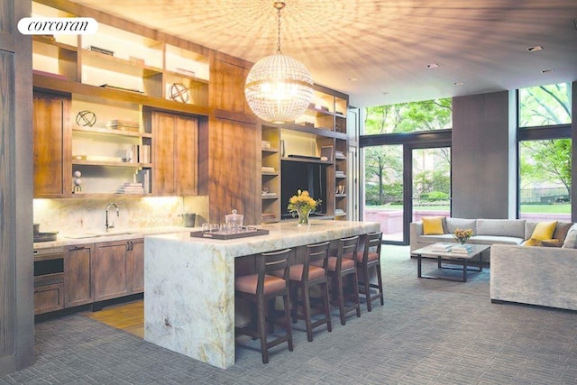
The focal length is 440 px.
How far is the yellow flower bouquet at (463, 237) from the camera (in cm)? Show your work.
Edge pixels: (453, 233), (473, 233)
Actual size ≈ 31.6 cm
Size in pixels = 473 − 453 = 20 px
Depth = focal length × actual size / size in pixels = 440 × 31.6 / 20 = 695.2 cm
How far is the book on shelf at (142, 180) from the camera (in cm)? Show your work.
Edge pixels: (144, 168), (144, 193)
Actual size ≈ 32.0 cm
Size in pixels = 193 − 168 = 25 px
Depth = focal length × actual size / size in pixels = 440 × 32.0 / 25 = 563.2 cm
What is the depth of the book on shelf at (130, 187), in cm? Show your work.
Edge pixels: (116, 189), (144, 189)
Actual size ≈ 33.9 cm
Size in pixels = 144 − 116 = 28 px
Depth = focal length × actual size / size in pixels = 440 × 33.9 / 28 = 532.7 cm
